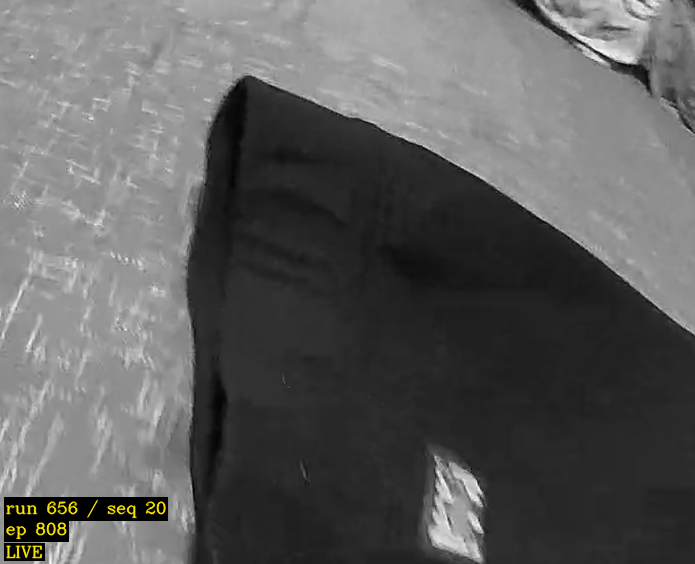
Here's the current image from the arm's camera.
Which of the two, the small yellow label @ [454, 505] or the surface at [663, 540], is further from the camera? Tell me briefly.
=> Farther: the surface at [663, 540]
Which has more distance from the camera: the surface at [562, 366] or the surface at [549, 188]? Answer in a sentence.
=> The surface at [549, 188] is the farther one.
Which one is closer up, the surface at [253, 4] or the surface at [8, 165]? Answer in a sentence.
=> Pretty sure it's the surface at [8, 165].
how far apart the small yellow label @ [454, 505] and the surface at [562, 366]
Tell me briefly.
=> Around 9.6 cm.
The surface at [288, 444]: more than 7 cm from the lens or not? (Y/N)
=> Y
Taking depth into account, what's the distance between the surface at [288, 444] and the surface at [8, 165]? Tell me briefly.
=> roughly 15.7 cm
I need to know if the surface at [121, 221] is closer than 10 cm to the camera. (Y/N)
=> N
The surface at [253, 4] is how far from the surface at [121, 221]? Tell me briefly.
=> About 28.6 cm apart.
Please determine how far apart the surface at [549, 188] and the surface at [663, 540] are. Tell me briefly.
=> roughly 24.2 cm
